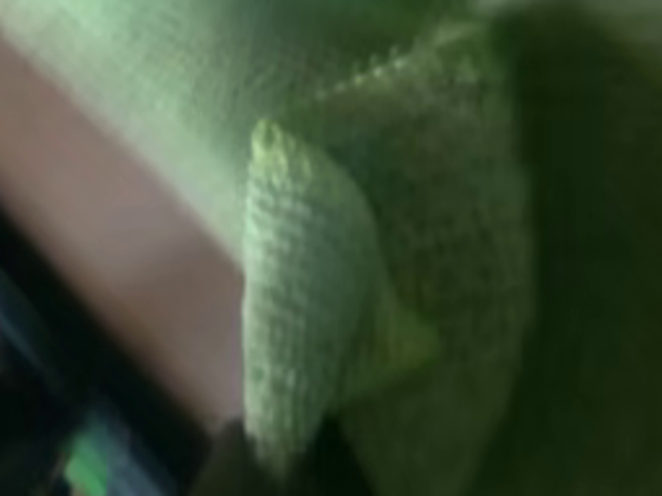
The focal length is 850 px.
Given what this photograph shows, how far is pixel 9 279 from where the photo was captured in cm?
25.0

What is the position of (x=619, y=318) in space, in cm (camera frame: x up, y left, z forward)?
(-1.0, -4.1, 12.6)

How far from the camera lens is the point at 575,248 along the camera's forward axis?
0.125m

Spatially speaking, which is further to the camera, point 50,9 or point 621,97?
point 50,9

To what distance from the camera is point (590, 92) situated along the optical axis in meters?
0.116

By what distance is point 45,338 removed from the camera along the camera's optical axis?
25.1 cm

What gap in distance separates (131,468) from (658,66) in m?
0.199

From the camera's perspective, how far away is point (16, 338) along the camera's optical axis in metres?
0.258

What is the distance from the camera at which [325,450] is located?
0.086 meters

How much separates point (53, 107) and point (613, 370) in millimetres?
148

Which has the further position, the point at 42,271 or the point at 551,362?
the point at 42,271

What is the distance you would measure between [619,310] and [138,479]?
173 millimetres

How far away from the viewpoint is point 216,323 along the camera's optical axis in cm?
21.2

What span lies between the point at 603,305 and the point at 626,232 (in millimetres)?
12

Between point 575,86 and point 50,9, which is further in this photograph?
point 50,9

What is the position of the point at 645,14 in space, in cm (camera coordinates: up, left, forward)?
(3.0, -4.0, 10.7)

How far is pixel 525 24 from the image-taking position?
0.116 meters

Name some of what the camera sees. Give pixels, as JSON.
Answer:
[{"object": "green cloth", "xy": [312, 266]}]
